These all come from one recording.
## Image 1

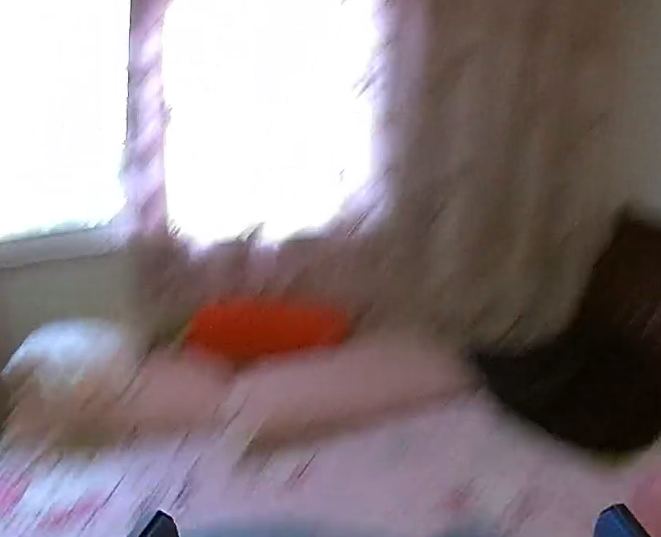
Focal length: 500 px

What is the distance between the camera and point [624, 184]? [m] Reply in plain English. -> About 1.59 metres from the camera.
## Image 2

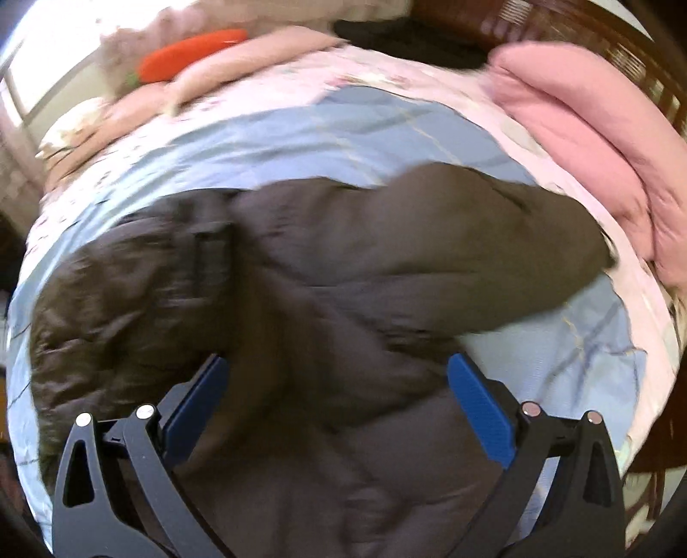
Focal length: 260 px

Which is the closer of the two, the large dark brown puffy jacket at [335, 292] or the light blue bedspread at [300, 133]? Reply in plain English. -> It looks like the large dark brown puffy jacket is nearer.
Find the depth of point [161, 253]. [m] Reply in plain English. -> Somewhere near 0.18 metres.
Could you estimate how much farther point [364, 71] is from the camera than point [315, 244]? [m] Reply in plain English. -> Depth difference is 0.32 metres.
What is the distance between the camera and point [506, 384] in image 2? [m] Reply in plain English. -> 0.21 metres or so.
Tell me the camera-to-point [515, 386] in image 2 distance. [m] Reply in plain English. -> Estimated at 0.21 metres.
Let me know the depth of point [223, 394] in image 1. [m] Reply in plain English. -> Its depth is about 1.33 metres.
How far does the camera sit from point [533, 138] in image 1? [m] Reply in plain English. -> That's 1.54 metres.
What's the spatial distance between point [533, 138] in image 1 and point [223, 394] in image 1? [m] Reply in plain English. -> ~1.27 metres
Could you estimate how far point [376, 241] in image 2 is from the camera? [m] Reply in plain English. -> Depth: 0.23 metres.
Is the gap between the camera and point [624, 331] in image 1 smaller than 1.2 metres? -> No
